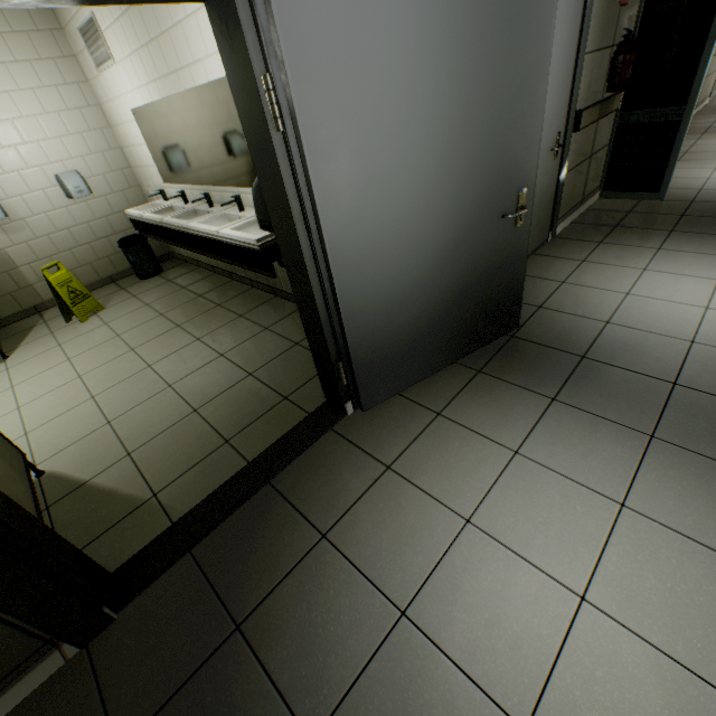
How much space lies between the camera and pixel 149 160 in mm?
4586

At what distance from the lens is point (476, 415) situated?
7.30 feet

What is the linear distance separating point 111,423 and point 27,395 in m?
1.26

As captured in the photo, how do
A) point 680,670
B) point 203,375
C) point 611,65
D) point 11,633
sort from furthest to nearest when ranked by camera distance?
point 611,65
point 203,375
point 11,633
point 680,670

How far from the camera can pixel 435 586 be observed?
1.52 metres

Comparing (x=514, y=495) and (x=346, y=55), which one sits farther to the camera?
(x=514, y=495)

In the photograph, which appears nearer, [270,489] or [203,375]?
[270,489]

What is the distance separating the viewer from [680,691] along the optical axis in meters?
1.17

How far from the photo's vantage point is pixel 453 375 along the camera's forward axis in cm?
255

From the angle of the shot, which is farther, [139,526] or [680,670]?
[139,526]

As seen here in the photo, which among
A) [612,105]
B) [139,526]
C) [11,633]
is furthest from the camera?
[612,105]

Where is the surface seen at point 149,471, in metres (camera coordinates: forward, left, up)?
(2.31, 1.35, -0.73)

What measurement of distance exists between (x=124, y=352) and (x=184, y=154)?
7.24ft

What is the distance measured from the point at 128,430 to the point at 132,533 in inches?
37.1

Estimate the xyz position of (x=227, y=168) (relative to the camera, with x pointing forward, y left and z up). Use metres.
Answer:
(3.40, 1.24, 1.80)

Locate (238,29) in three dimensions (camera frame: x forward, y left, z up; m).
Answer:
(1.26, 0.42, 1.16)

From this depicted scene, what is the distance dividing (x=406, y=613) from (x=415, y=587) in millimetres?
104

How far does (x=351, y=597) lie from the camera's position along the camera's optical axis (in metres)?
1.54

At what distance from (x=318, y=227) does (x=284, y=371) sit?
4.91 ft

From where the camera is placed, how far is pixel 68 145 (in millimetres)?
4641

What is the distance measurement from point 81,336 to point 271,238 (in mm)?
3013

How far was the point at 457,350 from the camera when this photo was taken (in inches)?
101

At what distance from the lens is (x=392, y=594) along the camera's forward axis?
5.02ft
